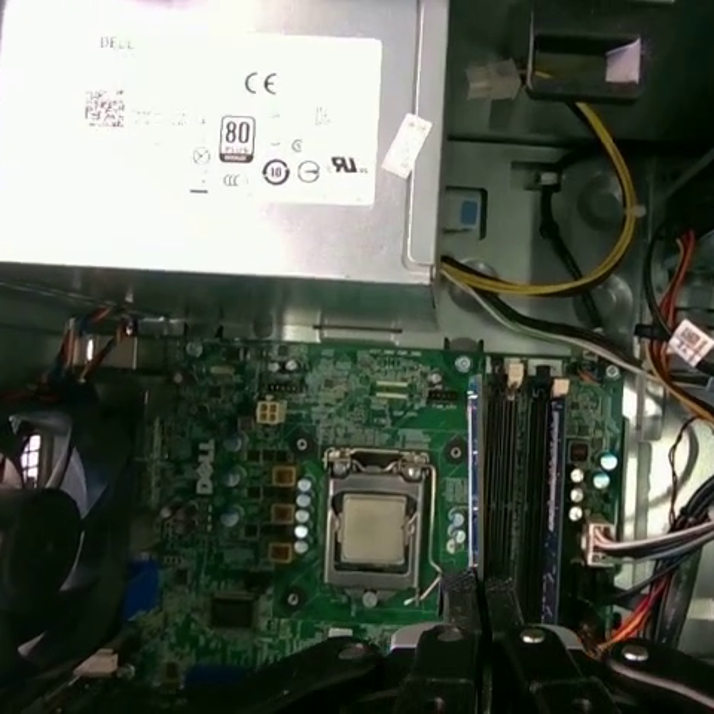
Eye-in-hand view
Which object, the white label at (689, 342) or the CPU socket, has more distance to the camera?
CPU socket
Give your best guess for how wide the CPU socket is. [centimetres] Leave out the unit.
4.5
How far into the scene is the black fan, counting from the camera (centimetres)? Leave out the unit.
19.0
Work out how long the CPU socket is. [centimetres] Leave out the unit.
6.6
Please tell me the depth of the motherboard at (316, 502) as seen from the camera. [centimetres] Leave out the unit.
28.3
